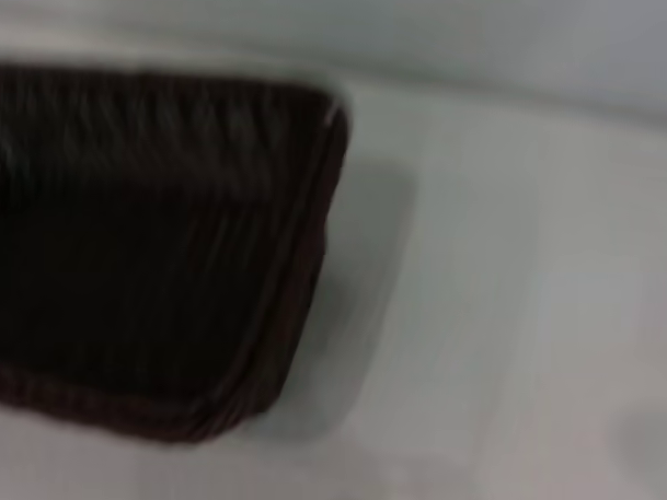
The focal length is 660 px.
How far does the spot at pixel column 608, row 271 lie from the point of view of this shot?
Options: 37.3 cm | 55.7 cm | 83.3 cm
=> 37.3 cm
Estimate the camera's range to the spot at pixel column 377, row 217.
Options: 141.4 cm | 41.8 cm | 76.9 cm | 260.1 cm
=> 41.8 cm
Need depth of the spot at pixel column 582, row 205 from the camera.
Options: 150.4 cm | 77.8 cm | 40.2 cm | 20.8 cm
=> 40.2 cm
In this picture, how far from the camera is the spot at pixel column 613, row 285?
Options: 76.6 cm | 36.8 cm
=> 36.8 cm
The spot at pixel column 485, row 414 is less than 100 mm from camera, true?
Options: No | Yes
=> No
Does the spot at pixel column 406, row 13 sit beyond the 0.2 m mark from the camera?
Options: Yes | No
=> Yes
